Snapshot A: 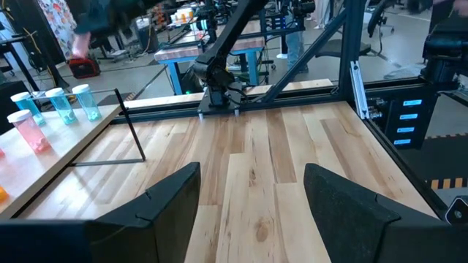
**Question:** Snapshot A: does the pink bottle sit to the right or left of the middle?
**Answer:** Left.

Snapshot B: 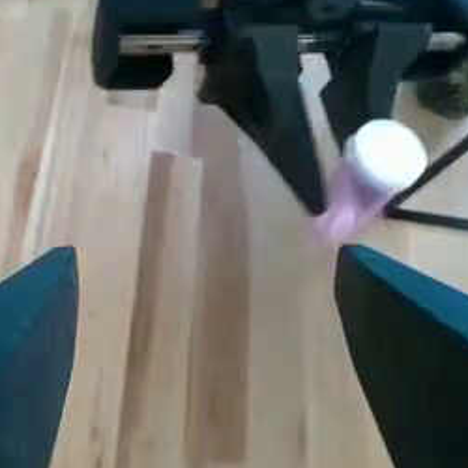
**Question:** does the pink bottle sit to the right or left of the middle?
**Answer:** Right.

